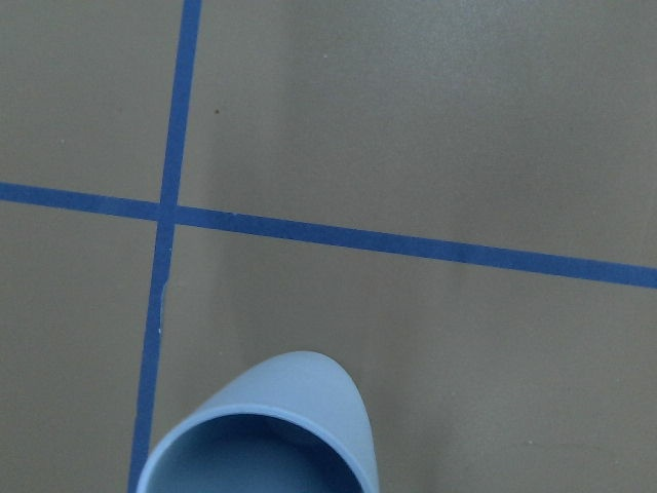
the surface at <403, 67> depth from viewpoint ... 23.9 cm
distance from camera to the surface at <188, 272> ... 25.7 cm
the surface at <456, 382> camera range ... 24.6 cm
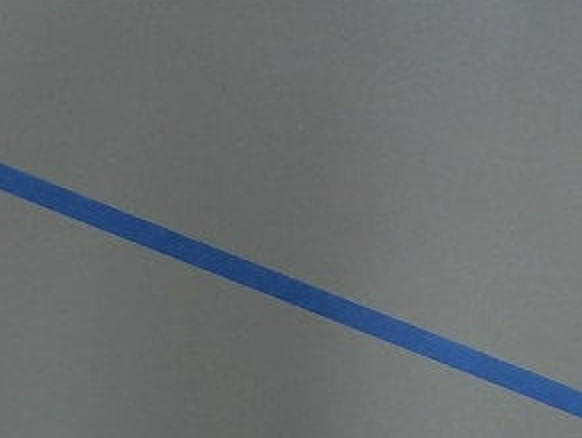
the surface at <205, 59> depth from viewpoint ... 37.6 cm
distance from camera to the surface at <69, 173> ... 38.3 cm
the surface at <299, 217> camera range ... 37.6 cm
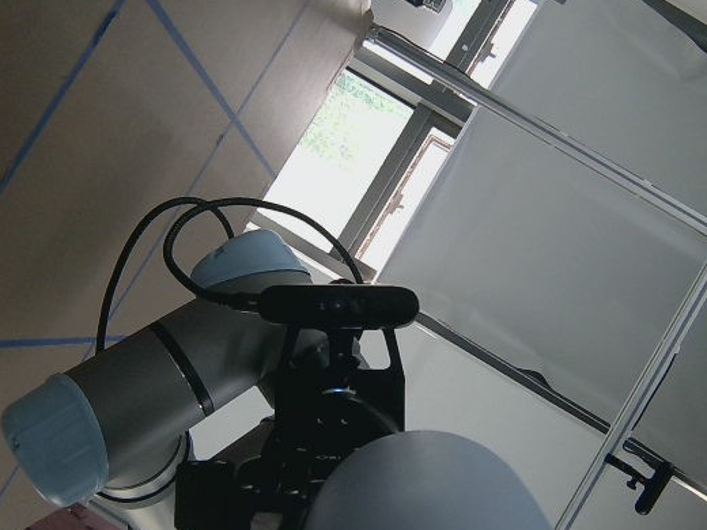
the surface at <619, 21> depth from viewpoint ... 270.7 cm
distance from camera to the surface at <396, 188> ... 285.8 cm
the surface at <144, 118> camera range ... 75.2 cm
